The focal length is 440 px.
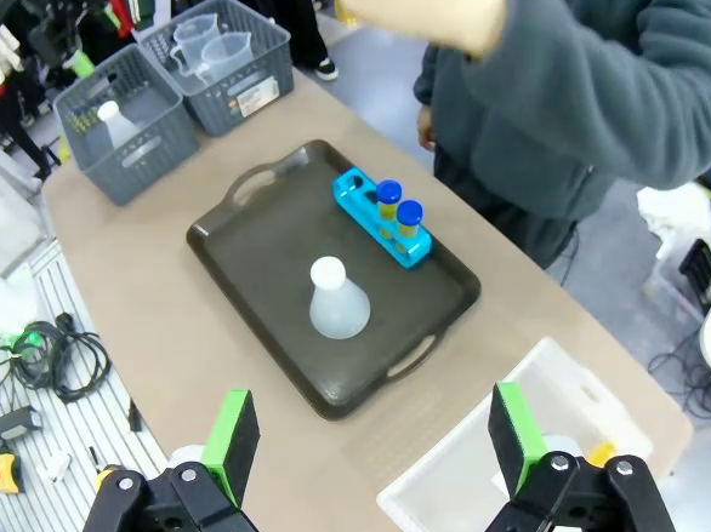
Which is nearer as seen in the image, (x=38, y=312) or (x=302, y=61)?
(x=38, y=312)

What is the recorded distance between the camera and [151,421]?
575 millimetres

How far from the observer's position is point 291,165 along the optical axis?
734 millimetres

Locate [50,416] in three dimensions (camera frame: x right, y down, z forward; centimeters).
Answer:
(-62.8, 30.5, 71.3)

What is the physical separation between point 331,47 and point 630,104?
2294mm

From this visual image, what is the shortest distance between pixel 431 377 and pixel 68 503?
2.397 feet

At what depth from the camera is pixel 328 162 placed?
0.740m

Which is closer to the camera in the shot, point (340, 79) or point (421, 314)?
point (421, 314)

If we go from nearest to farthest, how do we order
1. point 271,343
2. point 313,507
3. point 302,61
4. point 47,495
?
1. point 313,507
2. point 271,343
3. point 47,495
4. point 302,61

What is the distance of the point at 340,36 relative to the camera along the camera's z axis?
2303 mm

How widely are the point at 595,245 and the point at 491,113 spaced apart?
4.246 feet

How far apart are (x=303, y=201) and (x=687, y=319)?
5.188 feet

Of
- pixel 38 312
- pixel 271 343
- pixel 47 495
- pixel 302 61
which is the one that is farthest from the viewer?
pixel 302 61

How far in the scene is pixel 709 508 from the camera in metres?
1.080

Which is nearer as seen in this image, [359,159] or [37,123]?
[359,159]

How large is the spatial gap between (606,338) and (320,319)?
41.5 cm

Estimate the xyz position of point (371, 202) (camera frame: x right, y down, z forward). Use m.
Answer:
(0.024, -0.094, 0.650)

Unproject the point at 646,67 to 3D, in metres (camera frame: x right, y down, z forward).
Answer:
(0.243, -0.169, 0.286)

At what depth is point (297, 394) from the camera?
0.579 metres

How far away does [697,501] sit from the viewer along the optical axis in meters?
1.106

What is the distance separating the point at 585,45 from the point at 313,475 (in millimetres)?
556

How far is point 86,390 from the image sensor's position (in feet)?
2.377

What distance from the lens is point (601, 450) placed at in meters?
0.485
